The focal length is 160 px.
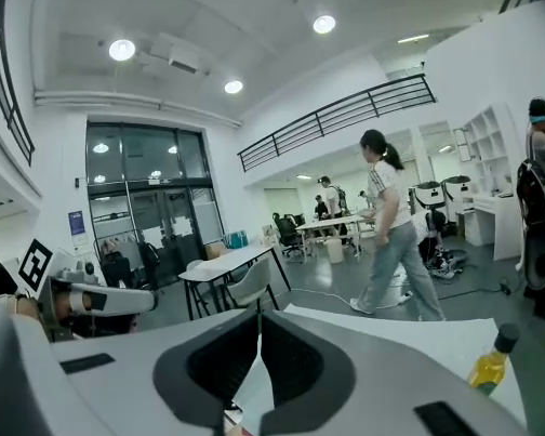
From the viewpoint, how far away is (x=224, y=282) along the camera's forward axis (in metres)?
1.45

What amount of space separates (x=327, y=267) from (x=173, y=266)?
350.3cm

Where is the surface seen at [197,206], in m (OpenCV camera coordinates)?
(-2.106, -0.356, 4.337)

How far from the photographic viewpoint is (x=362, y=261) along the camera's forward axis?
8.401 feet

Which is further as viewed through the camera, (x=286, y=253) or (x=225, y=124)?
(x=225, y=124)

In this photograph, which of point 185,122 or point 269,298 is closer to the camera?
point 269,298

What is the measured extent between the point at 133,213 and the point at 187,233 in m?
1.43

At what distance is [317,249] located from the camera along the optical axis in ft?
12.50

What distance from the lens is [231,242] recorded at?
375.2 centimetres

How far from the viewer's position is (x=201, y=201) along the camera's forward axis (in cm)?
446.9

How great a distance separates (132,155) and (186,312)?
150.10 inches

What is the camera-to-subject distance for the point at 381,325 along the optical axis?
0.39 m

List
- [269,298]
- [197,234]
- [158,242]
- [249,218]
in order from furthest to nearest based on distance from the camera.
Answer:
[249,218] → [197,234] → [158,242] → [269,298]

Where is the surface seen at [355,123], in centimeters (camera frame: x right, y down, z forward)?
(195.9, -223.5, 342.8)

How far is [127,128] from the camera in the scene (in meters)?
2.99

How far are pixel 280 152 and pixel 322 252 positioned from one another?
3.04 meters

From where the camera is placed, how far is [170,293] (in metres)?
2.82

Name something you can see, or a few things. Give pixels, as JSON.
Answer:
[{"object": "bottle", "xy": [491, 360]}]
